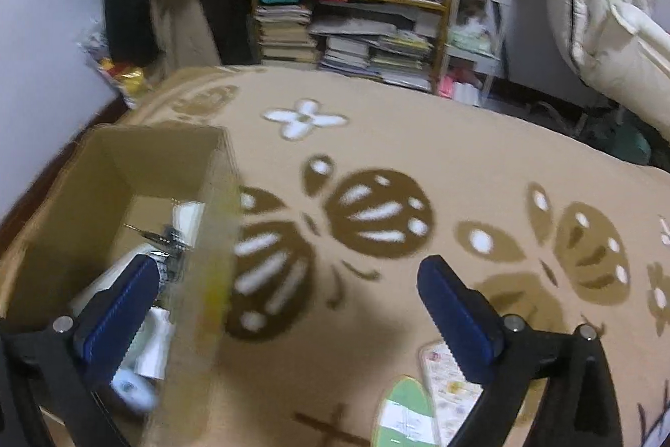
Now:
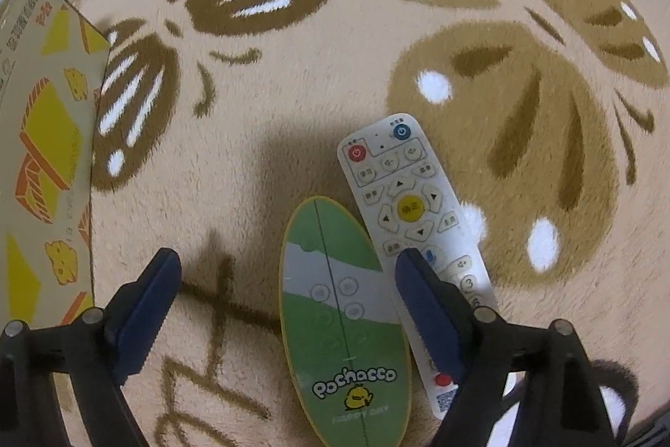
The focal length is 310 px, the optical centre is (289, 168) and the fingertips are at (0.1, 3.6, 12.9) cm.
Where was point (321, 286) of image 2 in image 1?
[399, 423]
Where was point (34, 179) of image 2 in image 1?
[204, 329]
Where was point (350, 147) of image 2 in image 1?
[429, 352]
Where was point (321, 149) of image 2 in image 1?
[413, 350]
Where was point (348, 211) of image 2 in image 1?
[421, 385]
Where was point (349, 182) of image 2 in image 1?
[425, 371]
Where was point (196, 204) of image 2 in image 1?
[325, 369]
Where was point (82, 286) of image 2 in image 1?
[208, 406]
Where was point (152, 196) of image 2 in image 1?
[288, 357]
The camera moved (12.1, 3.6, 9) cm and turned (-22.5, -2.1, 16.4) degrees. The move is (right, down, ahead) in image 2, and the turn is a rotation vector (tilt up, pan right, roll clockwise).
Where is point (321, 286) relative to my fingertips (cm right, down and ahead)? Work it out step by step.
Match in image 1: (399, 423)
Lens distortion: too large to triangulate
Estimated depth ~ 13.1 cm
Right of the camera ~ 1.4 cm
Down from the camera ~ 5.3 cm
Offset = (right, down, depth) - fingertips = (1.4, 5.3, 13.1) - (0.1, 3.6, 12.9) = (1.3, 1.7, 0.2) cm
If I closed now, would that point be between the fingertips? maybe
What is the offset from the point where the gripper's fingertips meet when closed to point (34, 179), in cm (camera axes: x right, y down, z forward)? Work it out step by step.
Match in image 1: (204, 329)
Lens distortion: too large to triangulate
Estimated depth ~ 13.5 cm
Right of the camera ~ -15.0 cm
Down from the camera ~ 0.6 cm
Offset = (right, down, depth) - fingertips = (-15.0, 0.6, 13.5) - (0.1, 3.6, 12.9) = (-15.1, -3.0, 0.6) cm
If I closed now, would that point be between the fingertips? no
